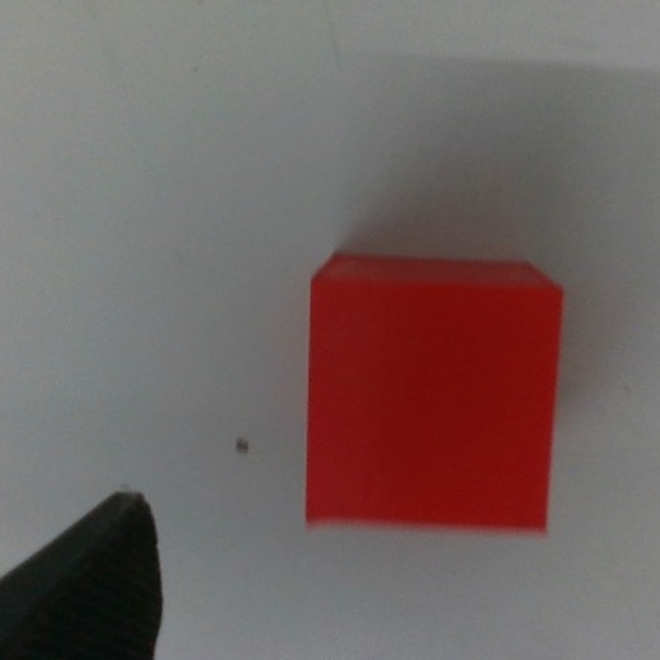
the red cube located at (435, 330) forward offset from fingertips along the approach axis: 5.7 cm
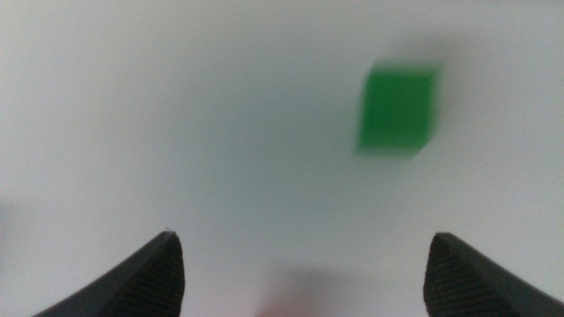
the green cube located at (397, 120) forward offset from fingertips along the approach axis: 17.9 cm
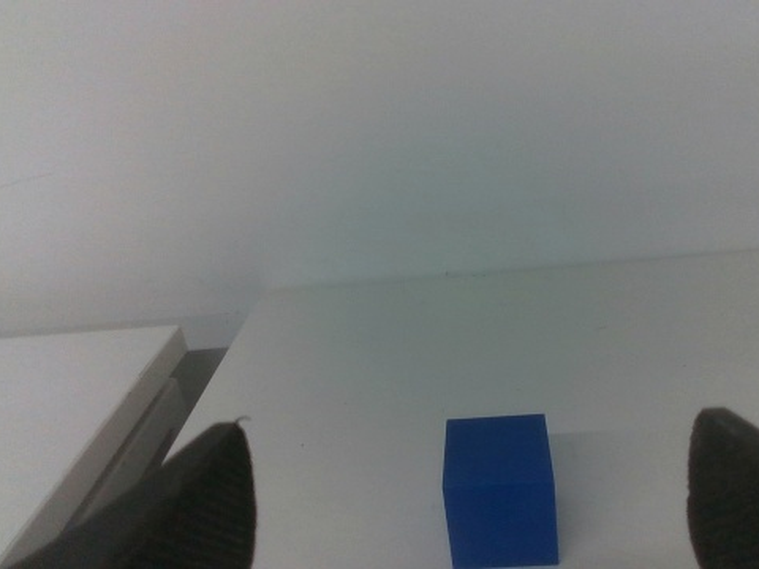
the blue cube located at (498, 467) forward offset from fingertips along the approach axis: 16.7 cm
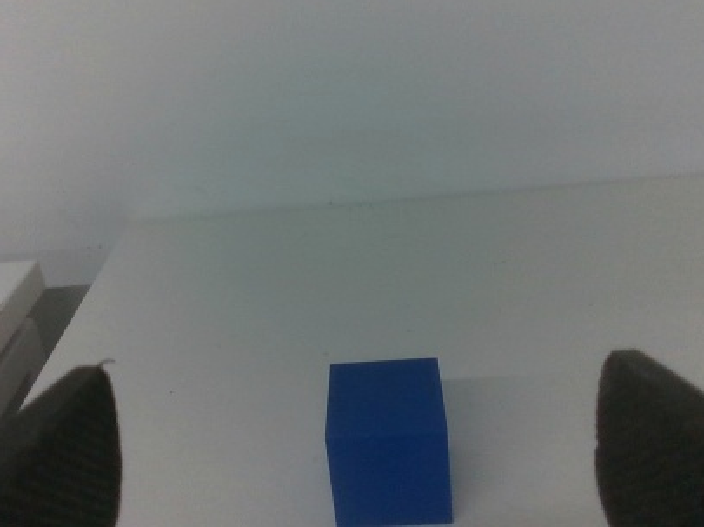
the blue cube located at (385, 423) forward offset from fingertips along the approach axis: 16.3 cm
